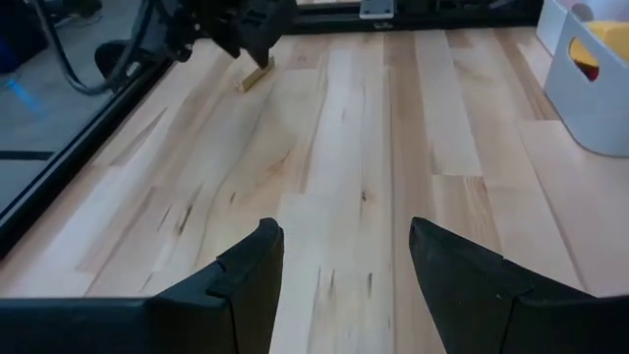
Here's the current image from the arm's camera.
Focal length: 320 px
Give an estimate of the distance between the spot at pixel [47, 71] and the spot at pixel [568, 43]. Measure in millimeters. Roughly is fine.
About 3282 millimeters.
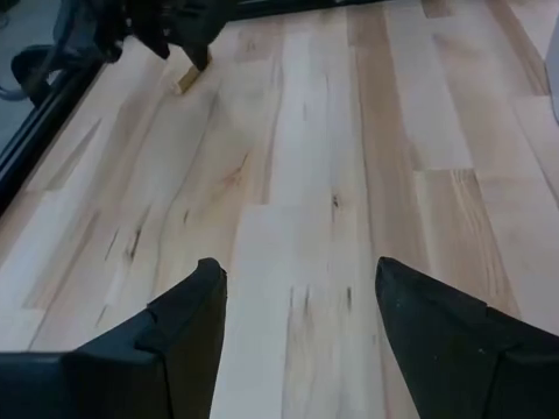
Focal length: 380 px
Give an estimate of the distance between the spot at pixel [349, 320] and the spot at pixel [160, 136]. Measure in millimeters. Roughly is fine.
About 257 millimeters.
